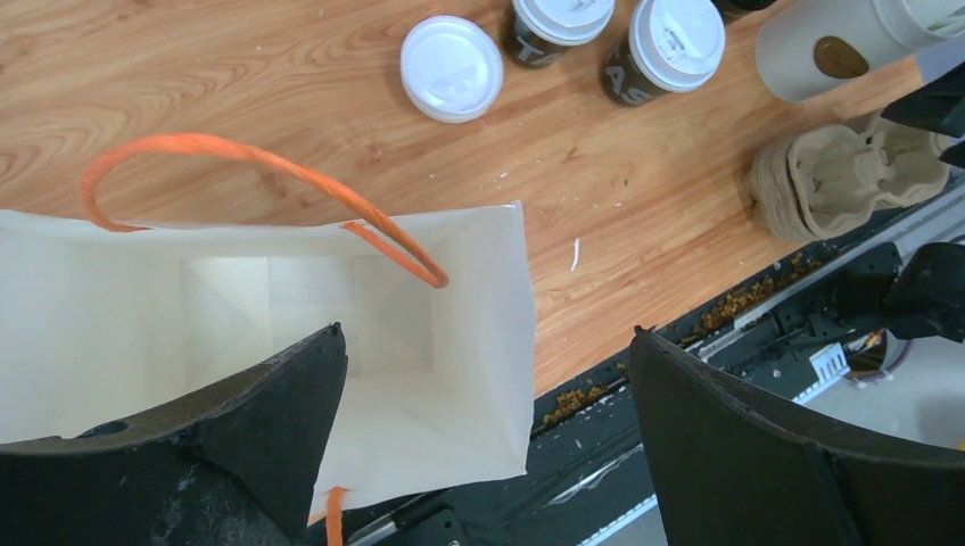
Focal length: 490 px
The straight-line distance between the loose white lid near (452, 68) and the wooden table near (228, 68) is 192 mm.
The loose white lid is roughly 92 mm across.
